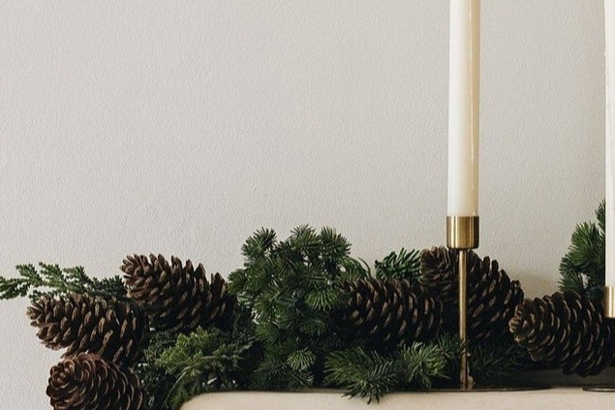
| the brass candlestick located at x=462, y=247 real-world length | 0.11 meters |
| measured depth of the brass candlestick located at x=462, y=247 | 1.40 meters |
